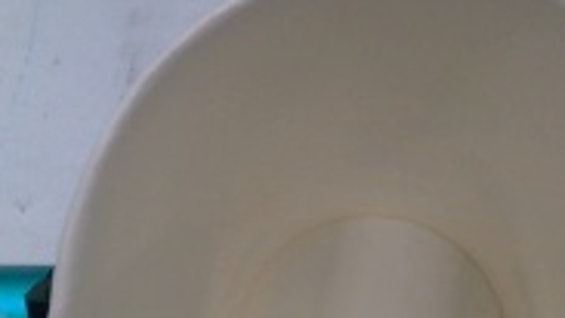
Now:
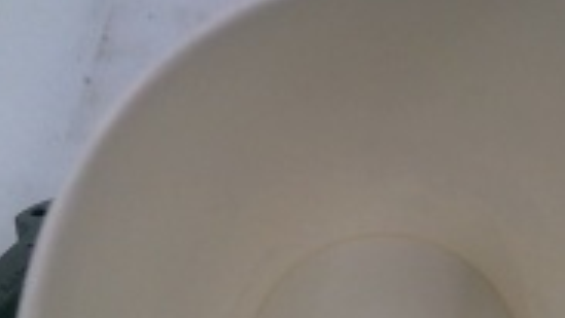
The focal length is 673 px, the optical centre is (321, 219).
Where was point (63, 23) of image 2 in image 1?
[103, 63]
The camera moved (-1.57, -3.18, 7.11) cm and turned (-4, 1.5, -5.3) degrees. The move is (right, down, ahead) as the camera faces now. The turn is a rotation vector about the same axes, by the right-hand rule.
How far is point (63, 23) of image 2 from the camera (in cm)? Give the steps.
Same point in image 1: (103, 63)
Lens distortion: small
With the camera's turn undone = (103, 63) rotated by (4, -1.5, 5.3) degrees = (97, -10)
Disparity in x = 97 - 63 = 34 px
Pixels from centre = 97 - 321 = -224 px
Depth = (focal length * move right - pixels from centre * move ahead) / disparity = (673 * (-1.57) - (-224) * 7.11) / 34 = (-1056.61 - (-1592.64)) / 34 = 536.03 / 34 = 15.8 cm
